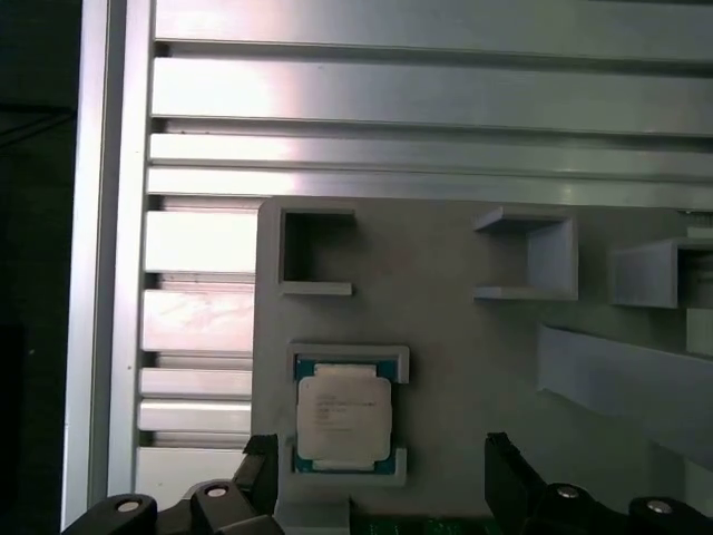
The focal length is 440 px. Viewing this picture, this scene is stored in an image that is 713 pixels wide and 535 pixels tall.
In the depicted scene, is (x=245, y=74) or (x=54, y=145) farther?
(x=54, y=145)

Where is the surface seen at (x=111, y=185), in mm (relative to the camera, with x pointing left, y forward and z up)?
(124, 225, 44)

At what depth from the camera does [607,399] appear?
16.5cm

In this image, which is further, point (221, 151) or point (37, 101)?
point (37, 101)

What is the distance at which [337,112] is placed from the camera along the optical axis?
0.228m

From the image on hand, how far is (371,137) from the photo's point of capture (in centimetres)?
22.9

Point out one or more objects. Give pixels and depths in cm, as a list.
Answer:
- cpu [343,416]: 20.1 cm

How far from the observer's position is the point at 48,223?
1071 millimetres

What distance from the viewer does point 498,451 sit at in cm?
13.1

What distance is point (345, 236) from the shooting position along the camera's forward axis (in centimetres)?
22.0

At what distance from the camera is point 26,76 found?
107.3 centimetres

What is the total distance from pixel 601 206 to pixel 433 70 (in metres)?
0.111

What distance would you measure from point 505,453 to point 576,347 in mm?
80

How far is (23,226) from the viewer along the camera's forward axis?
3.510 ft

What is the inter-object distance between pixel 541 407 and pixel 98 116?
26.9 cm

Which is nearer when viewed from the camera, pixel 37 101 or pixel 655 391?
pixel 655 391

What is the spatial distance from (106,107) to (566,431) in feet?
0.939

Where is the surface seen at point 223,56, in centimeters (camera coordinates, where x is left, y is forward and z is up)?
(6.8, 23.0, 11.3)
